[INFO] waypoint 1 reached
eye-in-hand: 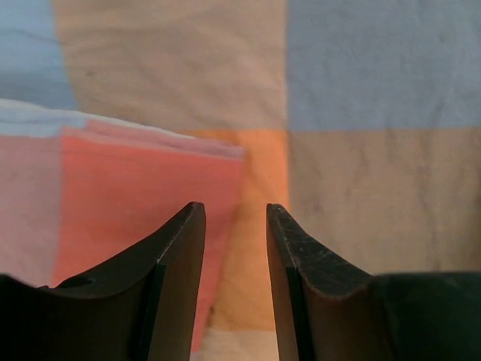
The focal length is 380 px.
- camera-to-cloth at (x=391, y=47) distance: 176 millimeters
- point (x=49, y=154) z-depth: 187 millimeters
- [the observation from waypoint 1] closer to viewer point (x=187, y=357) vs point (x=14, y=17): point (x=187, y=357)
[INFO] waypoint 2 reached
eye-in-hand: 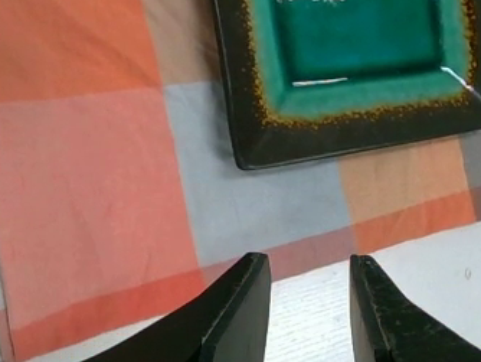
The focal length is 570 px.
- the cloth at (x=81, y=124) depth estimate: 298 millimeters
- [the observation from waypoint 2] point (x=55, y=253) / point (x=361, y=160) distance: 189 millimeters
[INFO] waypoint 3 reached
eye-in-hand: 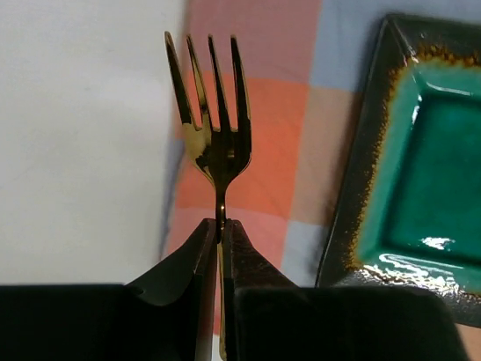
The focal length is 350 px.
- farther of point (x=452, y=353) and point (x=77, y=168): point (x=77, y=168)
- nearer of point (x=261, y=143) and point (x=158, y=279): point (x=158, y=279)
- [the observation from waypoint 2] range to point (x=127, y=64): 306 millimeters
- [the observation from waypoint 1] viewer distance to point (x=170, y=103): 184 millimeters
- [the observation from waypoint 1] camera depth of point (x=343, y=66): 177 millimeters
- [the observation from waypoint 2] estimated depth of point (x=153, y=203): 315 millimeters
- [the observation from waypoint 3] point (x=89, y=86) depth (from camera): 272 millimeters
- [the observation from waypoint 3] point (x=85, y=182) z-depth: 293 millimeters
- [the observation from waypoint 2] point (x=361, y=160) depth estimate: 362 millimeters
